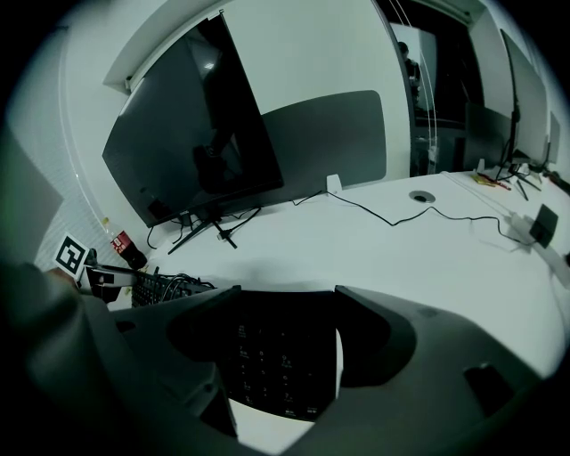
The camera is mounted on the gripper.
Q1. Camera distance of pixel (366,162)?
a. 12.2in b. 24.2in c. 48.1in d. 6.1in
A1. a

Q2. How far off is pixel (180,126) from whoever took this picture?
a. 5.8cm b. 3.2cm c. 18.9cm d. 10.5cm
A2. c

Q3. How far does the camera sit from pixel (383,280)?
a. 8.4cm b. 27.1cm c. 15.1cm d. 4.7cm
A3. c

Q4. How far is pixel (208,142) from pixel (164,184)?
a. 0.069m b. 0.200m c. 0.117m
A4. b

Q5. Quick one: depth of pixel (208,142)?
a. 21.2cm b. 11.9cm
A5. a

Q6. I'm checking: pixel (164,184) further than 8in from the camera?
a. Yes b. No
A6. a

